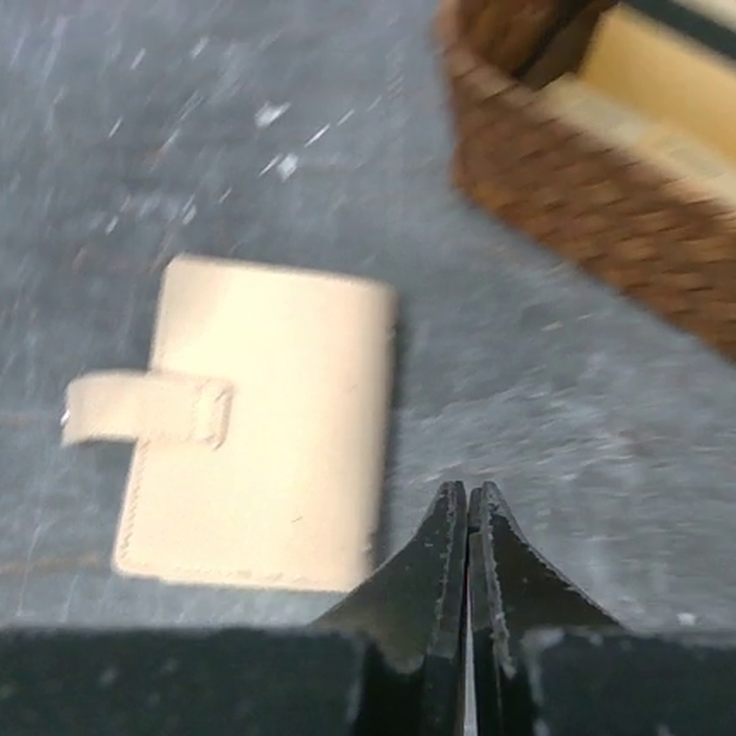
> If the card holder at (252, 411) had to be moved to sit on the centre marker, should it go left or right?
Right
> Would turning the camera right reduce the error in centring the card holder at (252, 411)?
No
